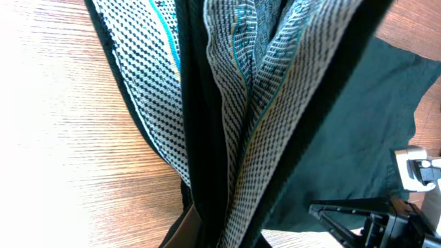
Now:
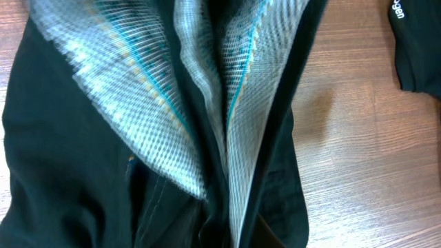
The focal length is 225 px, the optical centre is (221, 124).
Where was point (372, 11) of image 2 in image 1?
out of view
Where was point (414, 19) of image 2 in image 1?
out of view
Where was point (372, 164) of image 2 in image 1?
hidden
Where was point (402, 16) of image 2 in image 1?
out of view
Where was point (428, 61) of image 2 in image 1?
out of view
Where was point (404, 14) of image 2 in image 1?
out of view
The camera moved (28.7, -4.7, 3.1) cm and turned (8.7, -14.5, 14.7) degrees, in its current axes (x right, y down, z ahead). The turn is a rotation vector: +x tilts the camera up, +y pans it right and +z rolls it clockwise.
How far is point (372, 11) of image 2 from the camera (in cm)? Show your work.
In image 1: out of view, so can't triangulate
Depth by eye: about 29.6 cm
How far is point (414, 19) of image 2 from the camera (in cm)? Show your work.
In image 1: out of view, so can't triangulate
Depth by eye: about 28.5 cm
